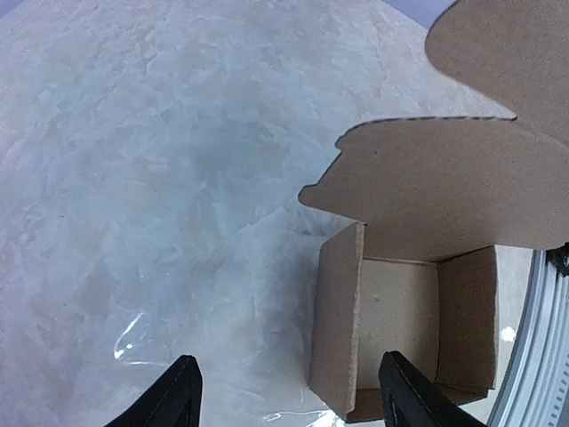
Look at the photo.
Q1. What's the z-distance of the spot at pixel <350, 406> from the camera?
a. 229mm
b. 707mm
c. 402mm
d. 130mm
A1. d

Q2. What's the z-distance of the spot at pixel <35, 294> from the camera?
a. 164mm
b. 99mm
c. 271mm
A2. a

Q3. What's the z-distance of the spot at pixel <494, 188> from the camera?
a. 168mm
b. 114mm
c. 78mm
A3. b

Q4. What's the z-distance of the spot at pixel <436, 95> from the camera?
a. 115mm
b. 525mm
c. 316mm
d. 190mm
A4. c

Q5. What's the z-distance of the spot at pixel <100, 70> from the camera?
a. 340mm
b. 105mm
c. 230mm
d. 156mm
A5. c

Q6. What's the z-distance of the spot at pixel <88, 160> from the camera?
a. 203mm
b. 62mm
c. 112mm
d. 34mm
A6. a

